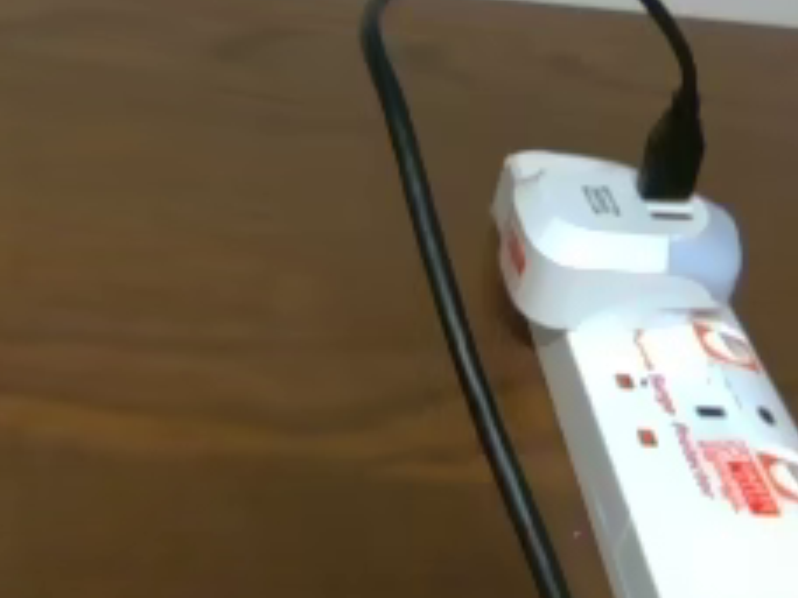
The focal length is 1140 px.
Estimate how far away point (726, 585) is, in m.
0.26
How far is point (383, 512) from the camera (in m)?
0.30
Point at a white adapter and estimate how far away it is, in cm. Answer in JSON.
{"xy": [726, 540], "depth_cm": 27.3}
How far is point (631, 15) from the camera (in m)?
0.60
